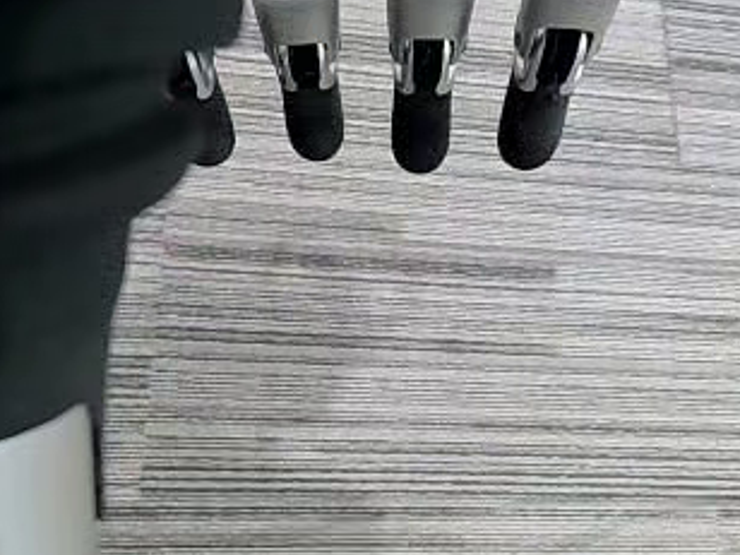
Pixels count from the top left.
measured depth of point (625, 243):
66.6 centimetres
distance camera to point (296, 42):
16.8 centimetres
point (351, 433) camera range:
56.7 centimetres
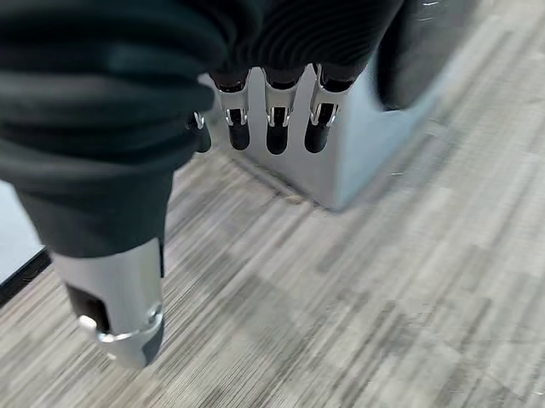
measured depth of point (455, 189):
63.8 centimetres
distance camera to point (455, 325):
51.1 centimetres
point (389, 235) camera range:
62.5 centimetres
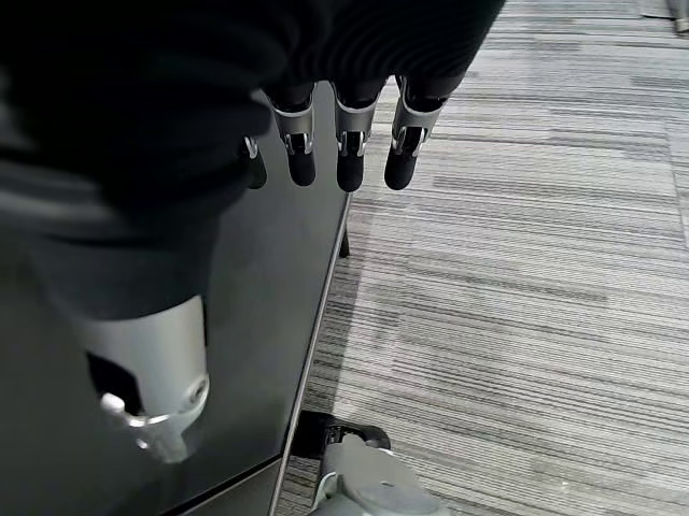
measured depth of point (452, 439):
52.5 centimetres
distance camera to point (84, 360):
12.1 centimetres
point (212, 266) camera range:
18.5 centimetres
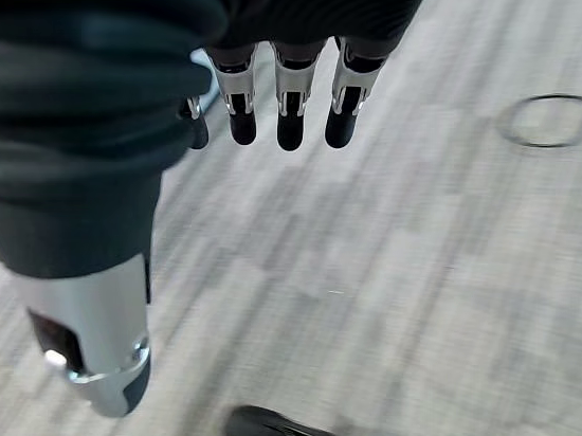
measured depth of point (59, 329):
6.1 centimetres
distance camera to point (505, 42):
70.3 centimetres
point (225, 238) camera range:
68.5 centimetres
